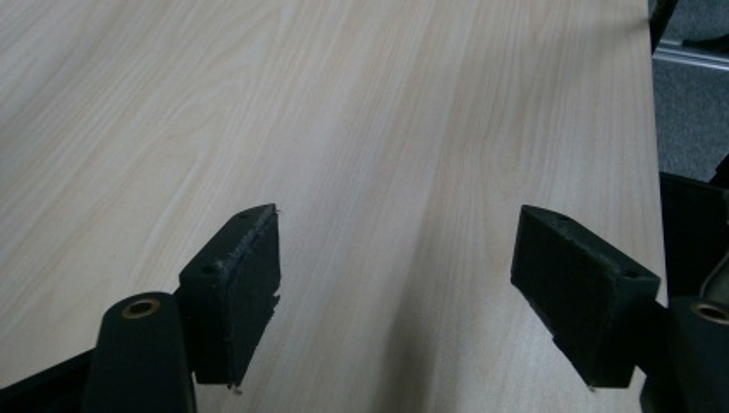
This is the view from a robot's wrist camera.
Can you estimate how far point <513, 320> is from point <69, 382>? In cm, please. ~14.4 cm
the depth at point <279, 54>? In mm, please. ~235 mm
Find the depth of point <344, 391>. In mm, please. ~144 mm
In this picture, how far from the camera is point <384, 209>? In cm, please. ~18.0 cm
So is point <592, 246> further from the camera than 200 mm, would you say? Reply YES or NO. NO
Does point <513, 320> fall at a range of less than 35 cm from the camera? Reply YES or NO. YES
